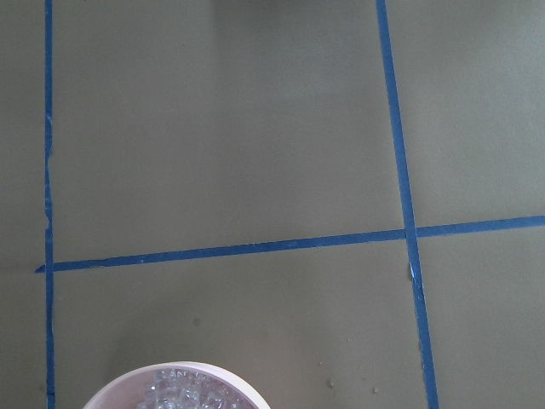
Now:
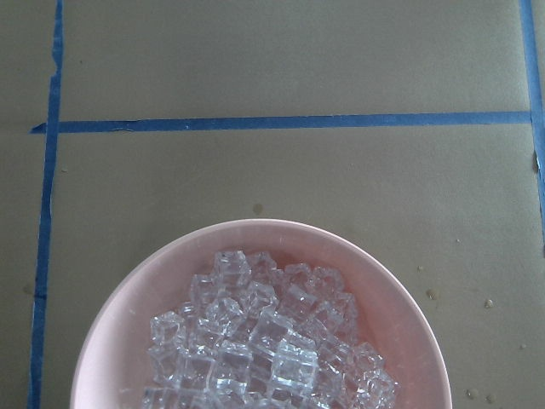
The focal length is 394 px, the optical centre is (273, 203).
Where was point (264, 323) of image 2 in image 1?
out of view
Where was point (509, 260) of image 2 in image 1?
[391, 354]
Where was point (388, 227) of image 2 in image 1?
[294, 331]
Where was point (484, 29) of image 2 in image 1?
[365, 162]
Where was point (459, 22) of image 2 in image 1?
[343, 159]
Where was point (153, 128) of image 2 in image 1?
[118, 263]
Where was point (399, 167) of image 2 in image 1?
[301, 282]
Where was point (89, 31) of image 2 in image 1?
[69, 191]
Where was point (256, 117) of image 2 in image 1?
[191, 249]
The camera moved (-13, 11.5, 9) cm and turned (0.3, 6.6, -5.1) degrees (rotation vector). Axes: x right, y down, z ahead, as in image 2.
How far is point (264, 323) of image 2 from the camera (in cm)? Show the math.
Match in image 1: out of view, so can't triangulate
Depth ≈ 26.3 cm
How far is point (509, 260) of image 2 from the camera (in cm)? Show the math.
Match in image 1: (391, 354)
Lens distortion: small
Without the rotation = (391, 354) rotated by (-0.3, -6.6, 5.1) degrees = (330, 360)
Shift in x = 330 − 509 = -179 px
Pixels from centre = 330 − 273 = 57 px
Depth = (focal length × move right − pixels from centre × move ahead) / shift = (394 × (-13) − 57 × 9) / (-179) = (-5122 − 513) / (-179) = -5635 / (-179) = 31.5 cm
